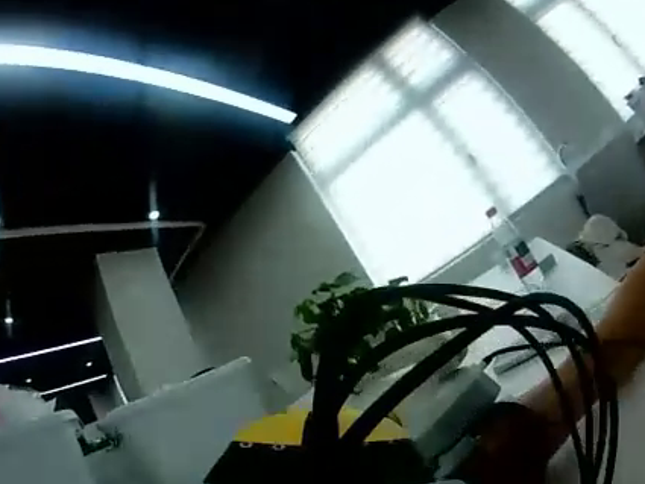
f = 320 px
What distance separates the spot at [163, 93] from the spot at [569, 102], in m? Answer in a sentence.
The distance from the spot at [163, 93] to the spot at [569, 102] is 2.99 m.
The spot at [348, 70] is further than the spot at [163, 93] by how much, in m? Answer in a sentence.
Depth-wise, the spot at [348, 70] exceeds the spot at [163, 93] by 0.61 m.
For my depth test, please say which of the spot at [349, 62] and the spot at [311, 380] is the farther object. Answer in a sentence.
Between the spot at [349, 62] and the spot at [311, 380], the greater distance from the camera belongs to the spot at [349, 62].
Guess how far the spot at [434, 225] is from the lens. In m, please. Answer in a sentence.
In camera coordinates, the spot at [434, 225] has a depth of 2.36 m.
